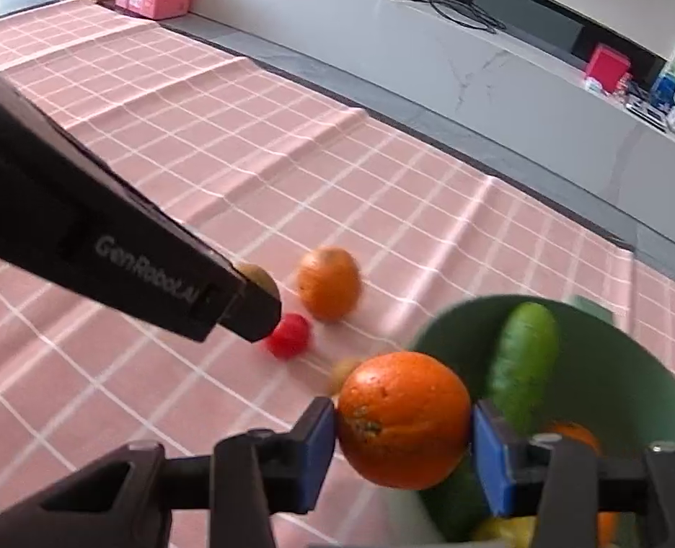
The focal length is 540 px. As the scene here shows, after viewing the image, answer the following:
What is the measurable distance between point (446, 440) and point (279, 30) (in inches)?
77.14

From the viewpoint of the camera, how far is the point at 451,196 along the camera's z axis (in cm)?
51.9

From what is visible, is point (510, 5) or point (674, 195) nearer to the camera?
point (674, 195)

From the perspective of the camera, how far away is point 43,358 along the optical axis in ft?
0.911

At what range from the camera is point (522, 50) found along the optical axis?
1.586m

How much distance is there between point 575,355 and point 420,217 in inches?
8.41

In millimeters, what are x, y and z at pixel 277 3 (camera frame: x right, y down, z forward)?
(-240, -975, 1780)

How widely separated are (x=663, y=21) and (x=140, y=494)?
76.80 inches

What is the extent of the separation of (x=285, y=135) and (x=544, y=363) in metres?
0.358

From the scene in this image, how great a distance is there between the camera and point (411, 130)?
5.233ft

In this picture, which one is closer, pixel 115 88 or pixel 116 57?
pixel 115 88

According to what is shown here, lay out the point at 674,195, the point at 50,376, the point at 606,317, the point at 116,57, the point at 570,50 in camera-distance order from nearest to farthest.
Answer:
the point at 50,376, the point at 606,317, the point at 116,57, the point at 674,195, the point at 570,50

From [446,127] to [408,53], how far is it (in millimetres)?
281

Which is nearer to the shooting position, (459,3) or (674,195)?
(674,195)

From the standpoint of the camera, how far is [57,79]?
20.09 inches

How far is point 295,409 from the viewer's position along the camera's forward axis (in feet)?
0.981

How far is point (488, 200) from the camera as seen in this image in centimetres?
53.1

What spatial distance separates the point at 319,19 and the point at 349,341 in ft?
5.509

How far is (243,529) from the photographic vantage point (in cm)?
6.7

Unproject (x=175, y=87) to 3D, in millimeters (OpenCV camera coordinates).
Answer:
(-181, -202, 550)

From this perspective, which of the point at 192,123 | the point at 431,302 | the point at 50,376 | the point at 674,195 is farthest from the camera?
the point at 674,195

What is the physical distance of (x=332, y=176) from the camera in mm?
493

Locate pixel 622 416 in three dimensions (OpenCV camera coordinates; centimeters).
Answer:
(17.4, 8.8, 29.2)
